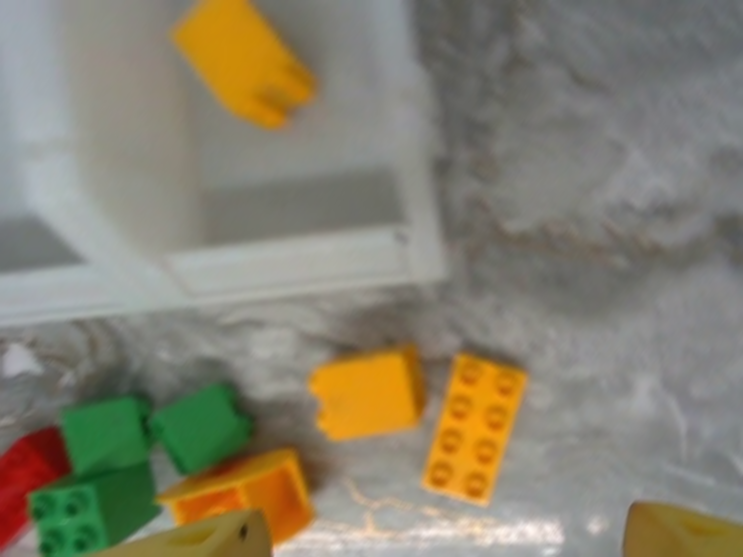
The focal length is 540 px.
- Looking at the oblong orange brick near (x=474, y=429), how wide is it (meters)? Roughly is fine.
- 0.03m
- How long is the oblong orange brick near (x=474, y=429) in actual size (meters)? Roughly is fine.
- 0.06m
